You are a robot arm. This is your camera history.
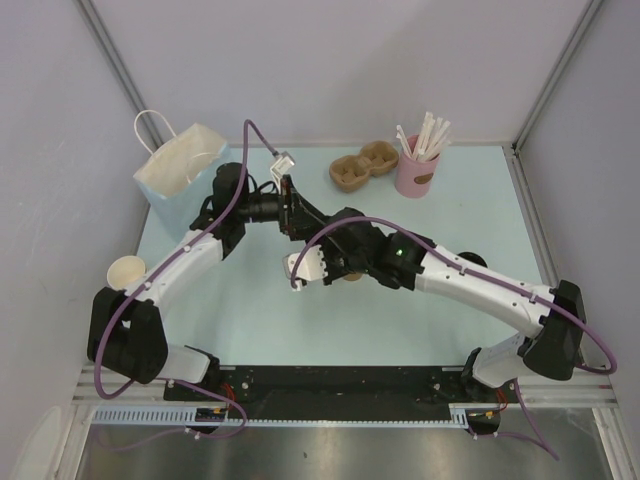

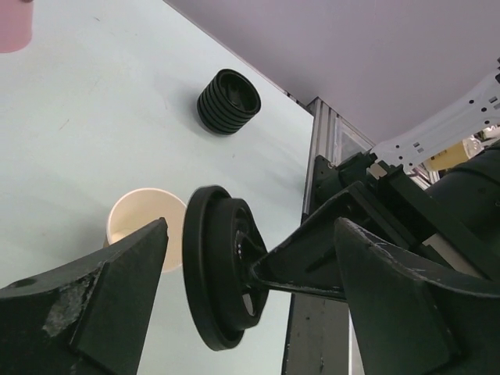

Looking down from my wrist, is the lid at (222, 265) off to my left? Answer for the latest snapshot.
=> Yes
